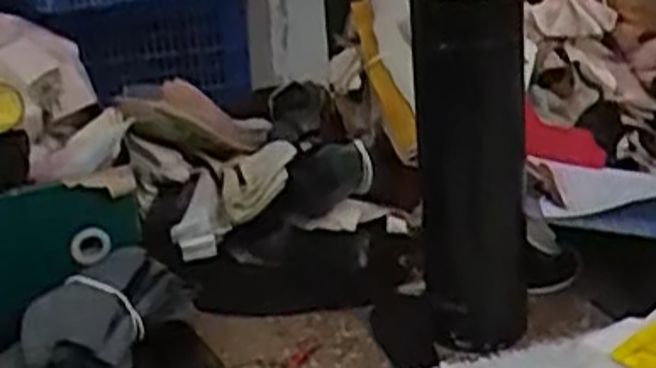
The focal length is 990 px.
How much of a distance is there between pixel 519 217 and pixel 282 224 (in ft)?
0.65

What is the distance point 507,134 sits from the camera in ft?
1.98

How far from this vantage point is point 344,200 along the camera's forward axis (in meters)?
0.76

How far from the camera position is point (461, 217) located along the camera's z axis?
2.047ft

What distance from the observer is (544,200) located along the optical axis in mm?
662

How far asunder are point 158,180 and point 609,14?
439mm

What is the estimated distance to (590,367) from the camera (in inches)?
22.76

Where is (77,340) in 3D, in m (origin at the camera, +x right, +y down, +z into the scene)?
(-0.142, 0.088, 0.571)

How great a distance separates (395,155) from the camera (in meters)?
0.79

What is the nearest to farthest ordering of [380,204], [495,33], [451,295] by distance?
[495,33]
[451,295]
[380,204]

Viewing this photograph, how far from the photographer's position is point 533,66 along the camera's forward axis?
0.86 meters

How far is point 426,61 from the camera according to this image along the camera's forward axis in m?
0.59

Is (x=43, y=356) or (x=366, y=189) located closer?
(x=43, y=356)

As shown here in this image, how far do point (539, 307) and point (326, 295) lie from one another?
0.490 ft

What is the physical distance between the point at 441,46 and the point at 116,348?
257 millimetres

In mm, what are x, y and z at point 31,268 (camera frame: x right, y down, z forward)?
(-206, 59, 704)

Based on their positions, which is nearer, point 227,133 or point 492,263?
point 492,263

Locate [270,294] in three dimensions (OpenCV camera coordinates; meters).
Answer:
(-0.041, 0.078, 0.712)

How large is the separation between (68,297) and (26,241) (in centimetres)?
9.3

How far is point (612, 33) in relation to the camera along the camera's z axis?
89.9cm

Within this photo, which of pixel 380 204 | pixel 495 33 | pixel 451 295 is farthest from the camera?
pixel 380 204

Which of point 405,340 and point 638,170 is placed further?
point 638,170

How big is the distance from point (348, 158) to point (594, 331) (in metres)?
0.24
